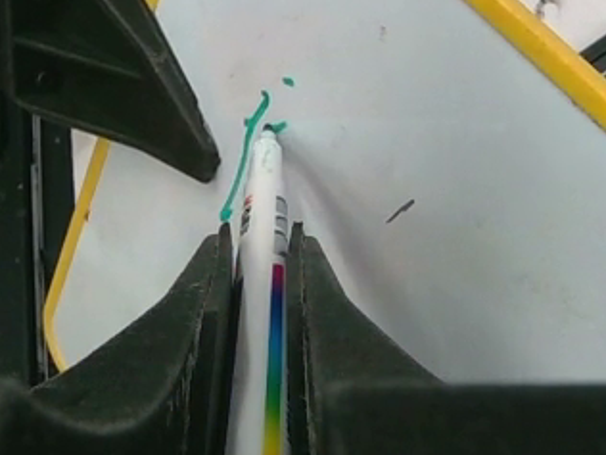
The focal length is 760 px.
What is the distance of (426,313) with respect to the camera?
18.5cm

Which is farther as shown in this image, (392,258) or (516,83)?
(392,258)

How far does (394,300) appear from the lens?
191mm

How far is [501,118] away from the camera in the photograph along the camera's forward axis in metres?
0.154

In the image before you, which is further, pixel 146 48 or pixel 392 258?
pixel 146 48

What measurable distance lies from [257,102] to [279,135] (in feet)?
0.037

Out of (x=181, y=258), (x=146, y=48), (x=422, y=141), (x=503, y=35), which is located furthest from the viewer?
(x=181, y=258)

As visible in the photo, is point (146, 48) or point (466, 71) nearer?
point (466, 71)

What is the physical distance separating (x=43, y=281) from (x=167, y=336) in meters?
0.385

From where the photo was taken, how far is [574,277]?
154mm

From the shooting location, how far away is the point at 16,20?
23.0 cm

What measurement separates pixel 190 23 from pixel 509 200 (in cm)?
10.7

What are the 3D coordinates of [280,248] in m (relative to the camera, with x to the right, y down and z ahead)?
(-0.004, 0.004, 0.143)

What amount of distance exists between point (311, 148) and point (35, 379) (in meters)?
0.304

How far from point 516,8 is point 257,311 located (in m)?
0.079

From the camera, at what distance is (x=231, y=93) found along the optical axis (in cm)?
21.0

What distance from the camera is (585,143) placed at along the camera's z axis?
143mm

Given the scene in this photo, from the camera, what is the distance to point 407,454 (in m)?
0.037

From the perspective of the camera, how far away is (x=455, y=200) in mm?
168

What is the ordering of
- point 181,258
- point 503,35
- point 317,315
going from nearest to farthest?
point 317,315, point 503,35, point 181,258

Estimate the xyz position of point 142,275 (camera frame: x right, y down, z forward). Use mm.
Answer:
(-59, 17, 278)

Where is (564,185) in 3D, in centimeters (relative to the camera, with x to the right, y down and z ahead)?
(5.2, -0.8, 14.9)

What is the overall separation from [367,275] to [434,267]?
2.2 centimetres
